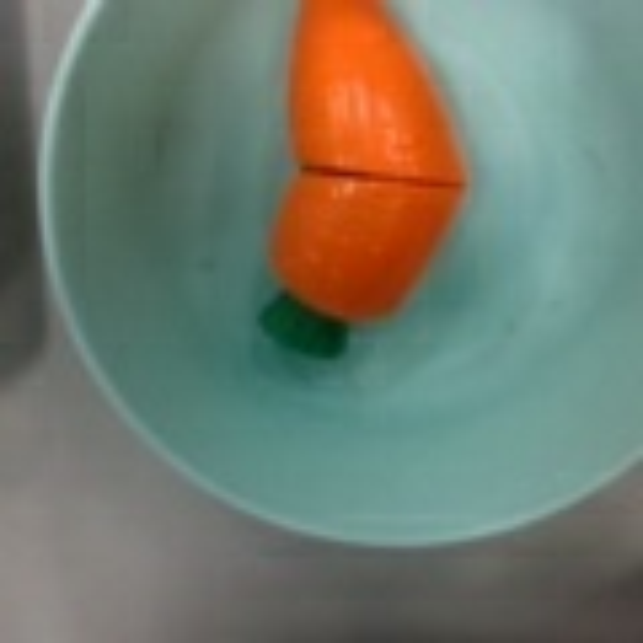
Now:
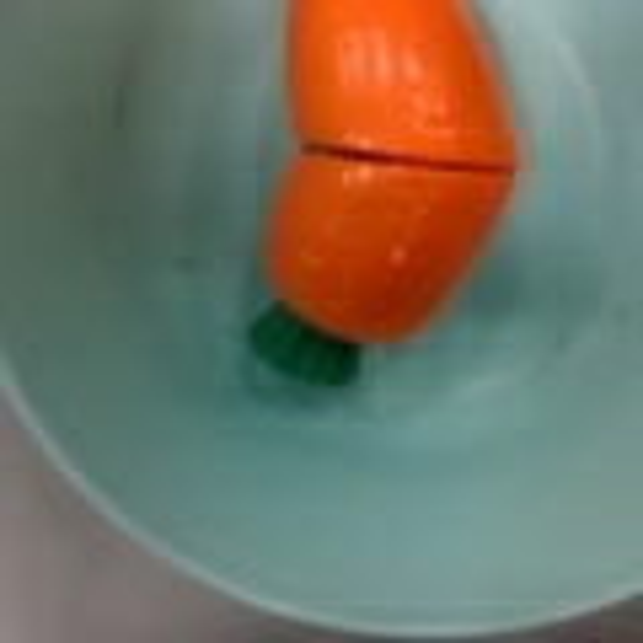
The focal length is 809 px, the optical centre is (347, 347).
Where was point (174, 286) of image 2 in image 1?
[196, 282]
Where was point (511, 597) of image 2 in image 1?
[466, 516]
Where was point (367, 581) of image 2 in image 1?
[353, 507]
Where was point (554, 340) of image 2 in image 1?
[503, 324]
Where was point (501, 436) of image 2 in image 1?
[460, 401]
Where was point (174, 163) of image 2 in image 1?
[197, 183]
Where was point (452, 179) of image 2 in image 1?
[415, 192]
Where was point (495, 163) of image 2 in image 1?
[448, 180]
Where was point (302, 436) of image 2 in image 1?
[300, 403]
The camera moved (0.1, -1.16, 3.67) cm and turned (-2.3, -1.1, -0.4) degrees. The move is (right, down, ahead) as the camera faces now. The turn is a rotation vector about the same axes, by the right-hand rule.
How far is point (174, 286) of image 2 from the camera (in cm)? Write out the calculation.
In image 1: (196, 282)
Lens distortion: small
Corrected for the turn = (196, 282) rotated by (2.3, 1.1, 0.4) degrees = (212, 248)
Disparity in x = 212 - 174 = 38 px
Pixels from centre = 212 - 347 = -135 px
Depth = (focal length × move right - pixels from centre × move ahead) / disparity = (809 × 0.1 - (-135) × 3.67) / 38 = (80.9 - (-495.45)) / 38 = 576.35 / 38 = 15.2 cm
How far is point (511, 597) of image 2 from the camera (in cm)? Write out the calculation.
In image 1: (466, 516)
Lens distortion: small
Corrected for the turn = (466, 516) rotated by (2.3, 1.1, 0.4) degrees = (480, 484)
Disparity in y = 484 - 597 = -113 px
Pixels from centre = 484 - 347 = 137 px
Depth = (focal length × move down - pixels from centre × move ahead) / disparity = (809 × (-1.16) - 137 × 3.67) / (-113) = (-938.44 - 502.79) / (-113) = -1441.23 / (-113) = 12.8 cm
